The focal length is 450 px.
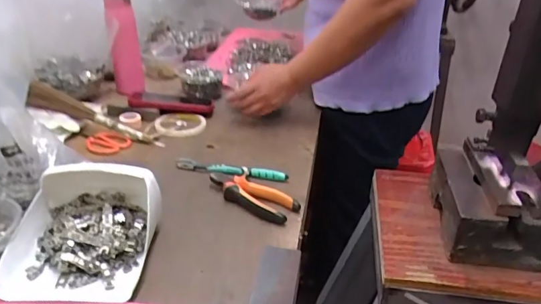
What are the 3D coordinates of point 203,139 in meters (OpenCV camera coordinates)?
(-0.124, -0.022, 0.853)

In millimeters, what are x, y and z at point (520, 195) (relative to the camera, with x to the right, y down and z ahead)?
(345, 60, 598)

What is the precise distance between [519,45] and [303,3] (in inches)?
29.41

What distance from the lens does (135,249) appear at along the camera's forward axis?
0.540 metres

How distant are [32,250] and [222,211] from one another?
0.242 metres

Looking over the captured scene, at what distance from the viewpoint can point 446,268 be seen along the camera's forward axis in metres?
0.601

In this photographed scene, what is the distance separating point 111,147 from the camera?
0.814 meters

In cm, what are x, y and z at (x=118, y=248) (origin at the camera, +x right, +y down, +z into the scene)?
(-17.8, 11.4, 53.4)

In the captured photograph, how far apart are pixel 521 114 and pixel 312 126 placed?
41.5 cm

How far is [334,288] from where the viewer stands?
3.132 feet

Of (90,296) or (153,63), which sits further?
(153,63)

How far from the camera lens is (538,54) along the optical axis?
1.739 ft

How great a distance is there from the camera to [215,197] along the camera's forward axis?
2.235 ft

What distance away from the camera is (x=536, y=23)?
0.524m

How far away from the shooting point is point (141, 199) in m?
0.617

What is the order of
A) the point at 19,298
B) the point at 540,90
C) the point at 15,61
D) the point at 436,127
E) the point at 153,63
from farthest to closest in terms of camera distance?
the point at 436,127 > the point at 153,63 > the point at 15,61 > the point at 540,90 > the point at 19,298

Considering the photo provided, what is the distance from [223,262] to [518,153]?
1.418 feet

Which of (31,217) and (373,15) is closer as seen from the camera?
(31,217)

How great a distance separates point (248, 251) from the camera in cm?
56.6

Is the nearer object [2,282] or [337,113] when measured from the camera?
[2,282]

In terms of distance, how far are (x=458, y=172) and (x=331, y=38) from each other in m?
0.323

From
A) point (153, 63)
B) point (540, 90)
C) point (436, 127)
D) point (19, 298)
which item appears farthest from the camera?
point (436, 127)

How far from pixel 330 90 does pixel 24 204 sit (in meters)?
0.587
